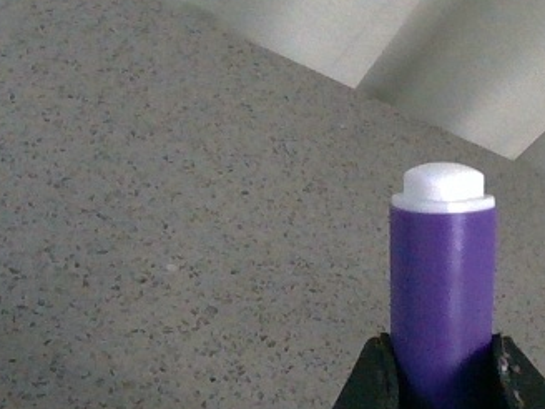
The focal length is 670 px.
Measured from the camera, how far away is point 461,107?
0.460 metres

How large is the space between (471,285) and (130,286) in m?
0.191

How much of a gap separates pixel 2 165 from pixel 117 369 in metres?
0.092

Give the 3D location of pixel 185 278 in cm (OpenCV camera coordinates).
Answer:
(-3.4, 3.0, 27.4)

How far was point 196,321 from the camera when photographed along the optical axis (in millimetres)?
264

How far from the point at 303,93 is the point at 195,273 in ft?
0.529

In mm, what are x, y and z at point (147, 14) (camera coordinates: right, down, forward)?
(-66, -103, 375)

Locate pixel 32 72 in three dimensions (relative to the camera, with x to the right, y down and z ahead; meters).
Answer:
(-0.102, -0.057, 0.307)

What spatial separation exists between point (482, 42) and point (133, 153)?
255 mm

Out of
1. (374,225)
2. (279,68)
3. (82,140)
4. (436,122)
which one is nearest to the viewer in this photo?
(82,140)

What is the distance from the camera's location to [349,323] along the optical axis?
0.300m

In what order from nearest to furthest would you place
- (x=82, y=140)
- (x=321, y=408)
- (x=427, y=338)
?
1. (x=427, y=338)
2. (x=321, y=408)
3. (x=82, y=140)

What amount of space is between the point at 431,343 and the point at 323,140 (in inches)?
11.68

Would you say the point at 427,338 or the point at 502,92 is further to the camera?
the point at 502,92

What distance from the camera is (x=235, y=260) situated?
0.960 feet

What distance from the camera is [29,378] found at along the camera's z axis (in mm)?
221

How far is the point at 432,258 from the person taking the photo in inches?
3.41

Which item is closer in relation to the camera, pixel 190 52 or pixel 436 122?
pixel 190 52

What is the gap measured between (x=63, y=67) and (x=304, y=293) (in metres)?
0.149

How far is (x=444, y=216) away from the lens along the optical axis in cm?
8.6

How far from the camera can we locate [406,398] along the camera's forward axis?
0.294 feet

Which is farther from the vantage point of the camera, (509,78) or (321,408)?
(509,78)

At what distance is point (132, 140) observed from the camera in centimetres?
30.9
